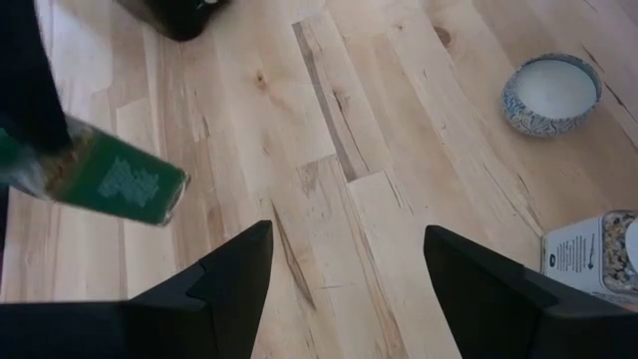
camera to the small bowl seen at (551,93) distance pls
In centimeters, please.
24.0 cm.
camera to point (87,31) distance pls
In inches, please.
16.6 in.
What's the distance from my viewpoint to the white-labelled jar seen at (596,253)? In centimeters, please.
16.9 cm.
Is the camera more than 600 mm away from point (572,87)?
No.
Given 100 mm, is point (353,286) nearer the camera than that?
No.
